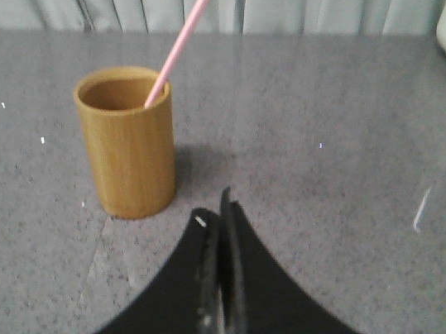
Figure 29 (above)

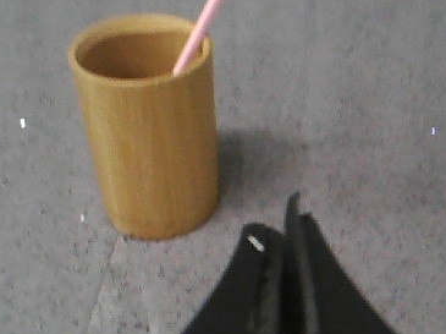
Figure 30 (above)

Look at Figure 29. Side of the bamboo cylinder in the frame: left.
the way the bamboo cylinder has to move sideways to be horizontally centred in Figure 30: right.
